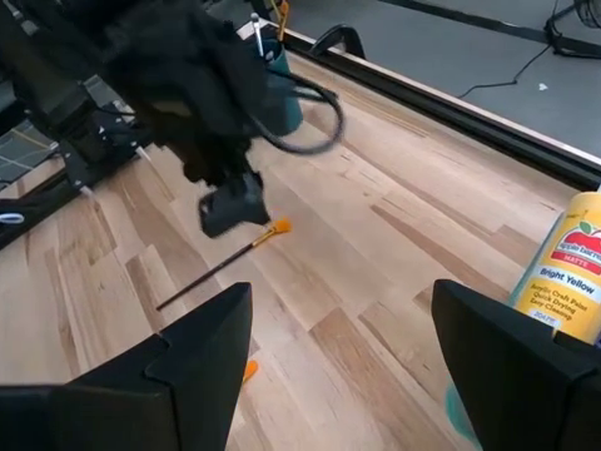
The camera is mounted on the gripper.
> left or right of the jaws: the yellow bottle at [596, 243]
Right
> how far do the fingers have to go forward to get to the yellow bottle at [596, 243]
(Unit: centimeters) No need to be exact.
Approximately 13 centimeters
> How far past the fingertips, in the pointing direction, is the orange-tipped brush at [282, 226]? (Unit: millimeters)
Approximately 343 millimeters
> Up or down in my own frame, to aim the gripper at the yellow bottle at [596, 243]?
Down
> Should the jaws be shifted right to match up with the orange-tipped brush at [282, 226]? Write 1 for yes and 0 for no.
0
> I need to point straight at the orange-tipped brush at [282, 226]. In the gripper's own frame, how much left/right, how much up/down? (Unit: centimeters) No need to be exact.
4 centimeters left, then 11 centimeters down
